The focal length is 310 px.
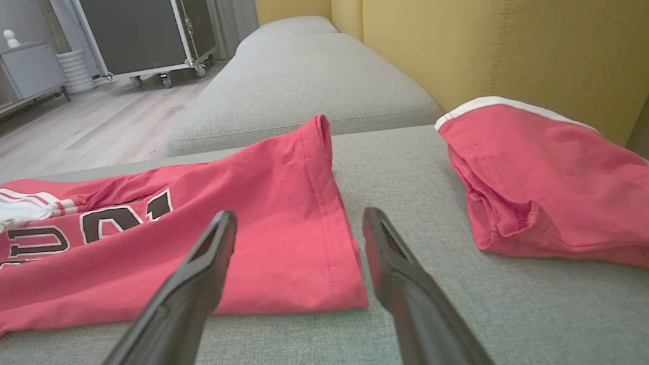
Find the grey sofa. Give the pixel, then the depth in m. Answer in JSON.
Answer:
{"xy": [565, 329], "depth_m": 0.165}

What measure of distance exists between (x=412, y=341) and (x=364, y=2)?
1538mm

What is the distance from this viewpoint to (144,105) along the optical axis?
6.801 feet

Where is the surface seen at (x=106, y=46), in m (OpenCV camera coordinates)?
(-1.656, -1.041, 2.225)

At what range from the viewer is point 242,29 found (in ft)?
10.666

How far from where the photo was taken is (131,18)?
7.058 feet

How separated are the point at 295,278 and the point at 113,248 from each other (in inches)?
5.14

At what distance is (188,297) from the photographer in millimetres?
71

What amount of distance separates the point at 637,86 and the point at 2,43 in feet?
11.776

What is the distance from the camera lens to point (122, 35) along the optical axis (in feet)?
7.225

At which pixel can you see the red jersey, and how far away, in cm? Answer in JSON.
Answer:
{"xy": [143, 257], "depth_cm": 20.6}

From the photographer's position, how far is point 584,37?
1.577 ft

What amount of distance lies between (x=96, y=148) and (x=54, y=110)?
4.420ft

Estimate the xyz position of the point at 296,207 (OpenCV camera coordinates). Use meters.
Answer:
(-0.023, 0.019, 0.243)

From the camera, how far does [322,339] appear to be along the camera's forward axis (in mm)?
163

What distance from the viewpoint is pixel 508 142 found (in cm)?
24.8

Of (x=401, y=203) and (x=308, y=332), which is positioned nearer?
(x=308, y=332)

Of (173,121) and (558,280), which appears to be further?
(173,121)

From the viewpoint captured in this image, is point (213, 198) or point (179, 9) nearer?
point (213, 198)
